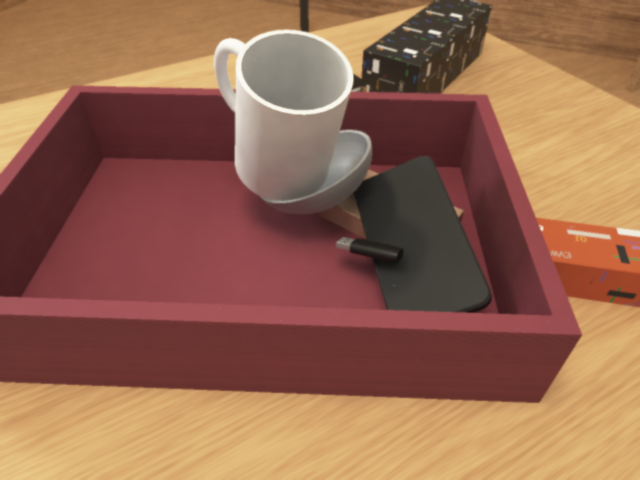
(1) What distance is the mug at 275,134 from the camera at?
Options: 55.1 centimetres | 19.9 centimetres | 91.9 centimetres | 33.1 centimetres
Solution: 33.1 centimetres
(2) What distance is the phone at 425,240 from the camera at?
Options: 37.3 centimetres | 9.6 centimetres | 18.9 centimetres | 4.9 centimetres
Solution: 37.3 centimetres
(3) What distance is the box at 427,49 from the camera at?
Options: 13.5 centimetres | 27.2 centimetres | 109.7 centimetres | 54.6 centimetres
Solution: 54.6 centimetres
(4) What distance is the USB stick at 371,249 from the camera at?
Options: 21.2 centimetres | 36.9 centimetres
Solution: 36.9 centimetres
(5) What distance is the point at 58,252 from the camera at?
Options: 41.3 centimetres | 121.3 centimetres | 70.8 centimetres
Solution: 41.3 centimetres
